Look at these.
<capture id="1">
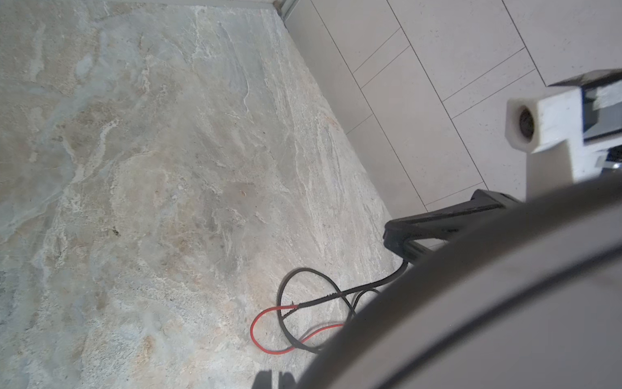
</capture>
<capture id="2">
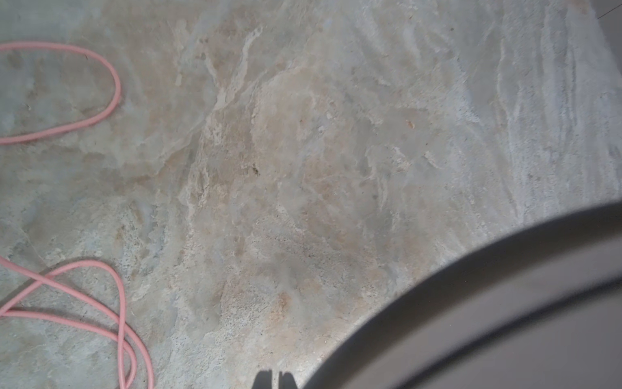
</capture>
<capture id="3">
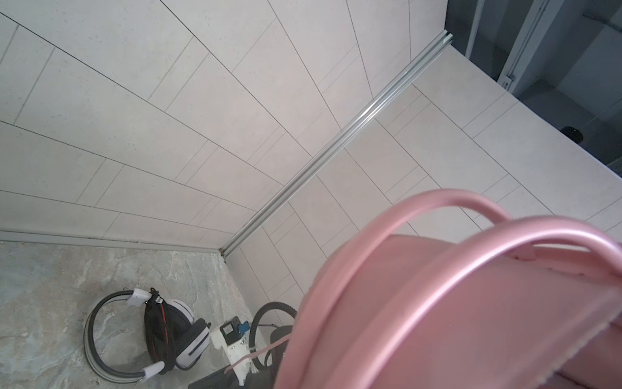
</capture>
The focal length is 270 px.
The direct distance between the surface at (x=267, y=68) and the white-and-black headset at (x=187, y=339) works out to 21.0 inches.
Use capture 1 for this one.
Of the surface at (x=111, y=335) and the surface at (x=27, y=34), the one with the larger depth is the surface at (x=27, y=34).
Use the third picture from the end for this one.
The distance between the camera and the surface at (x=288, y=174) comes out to 19.0 inches.
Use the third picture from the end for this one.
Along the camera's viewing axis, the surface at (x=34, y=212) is 8.8 inches out.
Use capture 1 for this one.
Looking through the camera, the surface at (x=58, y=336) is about 7.9 inches away.
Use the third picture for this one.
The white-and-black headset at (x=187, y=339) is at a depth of 18.9 inches.
